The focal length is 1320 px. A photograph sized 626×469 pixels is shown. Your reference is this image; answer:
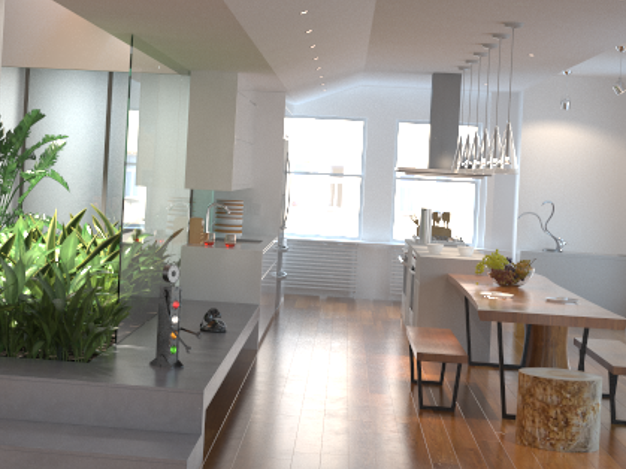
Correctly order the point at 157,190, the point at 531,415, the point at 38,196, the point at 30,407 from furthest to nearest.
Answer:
the point at 38,196 → the point at 157,190 → the point at 531,415 → the point at 30,407

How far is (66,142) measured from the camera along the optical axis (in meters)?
11.6

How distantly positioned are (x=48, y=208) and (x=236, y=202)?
1.92 m

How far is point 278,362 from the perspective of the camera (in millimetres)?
10333

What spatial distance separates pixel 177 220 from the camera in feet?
34.9

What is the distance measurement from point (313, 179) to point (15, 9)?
5.48 metres

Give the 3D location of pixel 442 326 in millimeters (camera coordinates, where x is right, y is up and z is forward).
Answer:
(1053, -746, 11136)

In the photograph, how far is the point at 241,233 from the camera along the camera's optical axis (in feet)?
41.8

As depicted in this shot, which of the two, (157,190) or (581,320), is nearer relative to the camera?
(581,320)

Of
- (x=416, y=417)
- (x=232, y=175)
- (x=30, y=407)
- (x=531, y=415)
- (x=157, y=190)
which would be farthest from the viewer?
(x=232, y=175)

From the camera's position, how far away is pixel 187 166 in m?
10.9

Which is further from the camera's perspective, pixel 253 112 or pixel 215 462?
pixel 253 112

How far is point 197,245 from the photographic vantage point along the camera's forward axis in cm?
1109

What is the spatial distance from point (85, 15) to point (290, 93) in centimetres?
657

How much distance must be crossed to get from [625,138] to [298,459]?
9.39 metres

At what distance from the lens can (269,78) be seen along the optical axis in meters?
11.4

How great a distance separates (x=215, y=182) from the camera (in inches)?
429

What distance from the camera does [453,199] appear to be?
1605cm

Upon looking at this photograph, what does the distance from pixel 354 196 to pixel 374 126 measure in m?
0.88

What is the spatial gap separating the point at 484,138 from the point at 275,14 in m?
3.44

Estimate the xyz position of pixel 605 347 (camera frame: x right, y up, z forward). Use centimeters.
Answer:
(199, -76, 943)

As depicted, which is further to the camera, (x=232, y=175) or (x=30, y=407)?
(x=232, y=175)

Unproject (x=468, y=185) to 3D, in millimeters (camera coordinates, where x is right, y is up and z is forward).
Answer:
(1830, 587, 16041)
